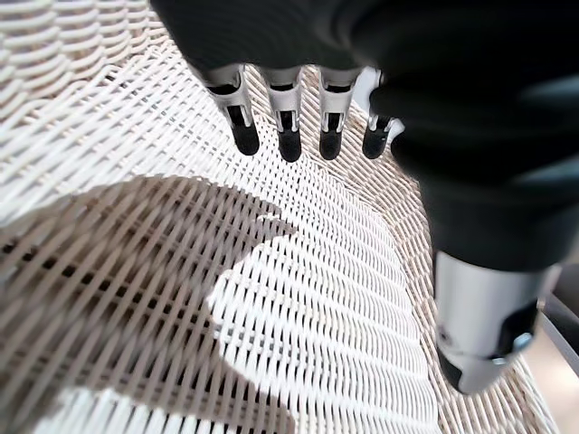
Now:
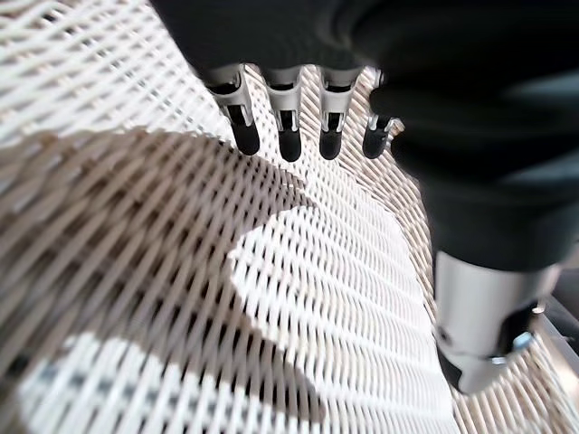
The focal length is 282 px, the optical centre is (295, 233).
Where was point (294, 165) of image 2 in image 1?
[289, 174]
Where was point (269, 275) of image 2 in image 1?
[268, 255]
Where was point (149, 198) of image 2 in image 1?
[183, 199]
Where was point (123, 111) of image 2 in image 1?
[162, 141]
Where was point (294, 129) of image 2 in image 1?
on the gripper
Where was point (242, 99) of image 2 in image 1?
on the gripper
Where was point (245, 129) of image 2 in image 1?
on the gripper
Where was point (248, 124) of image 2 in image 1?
on the gripper
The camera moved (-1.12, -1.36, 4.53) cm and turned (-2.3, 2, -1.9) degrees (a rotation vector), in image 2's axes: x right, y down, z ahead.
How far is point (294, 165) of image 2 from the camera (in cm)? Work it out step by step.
Same point in image 1: (289, 174)
Lens distortion: small
Without the rotation = (289, 174) rotated by (2.3, -2, 1.9) degrees = (281, 162)
Shift in x = 281 - 294 = -13 px
Pixels from centre = 281 - 295 = -14 px
Depth = (focal length × move right - pixels from centre × move ahead) / shift = (282 × (-1.12) - (-14) × 4.53) / (-13) = (-315.84 - (-63.42)) / (-13) = -252.42 / (-13) = 19.4 cm
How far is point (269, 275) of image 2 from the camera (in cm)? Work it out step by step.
Same point in image 1: (268, 255)
Lens distortion: small
Without the rotation = (268, 255) rotated by (2.3, -2, 1.9) degrees = (258, 243)
Shift in y = 243 - 275 = -32 px
Pixels from centre = 243 - 233 = 10 px
Depth = (focal length × move down - pixels from centre × move ahead) / shift = (282 × (-1.36) - 10 × 4.53) / (-32) = (-383.52 - 45.3) / (-32) = -428.82 / (-32) = 13.4 cm
